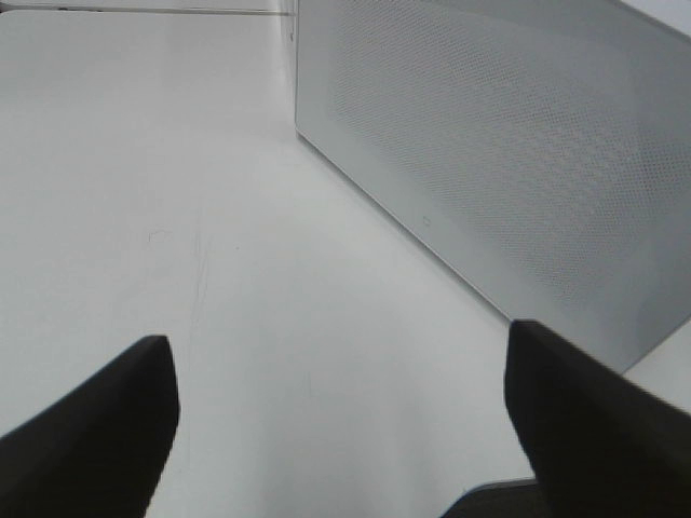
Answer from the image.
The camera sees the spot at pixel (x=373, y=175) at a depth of 0.471 meters.
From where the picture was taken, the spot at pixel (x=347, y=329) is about 0.407 meters away.
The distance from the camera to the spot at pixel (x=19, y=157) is 0.500 meters.
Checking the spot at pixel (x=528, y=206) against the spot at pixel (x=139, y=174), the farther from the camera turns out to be the spot at pixel (x=139, y=174).
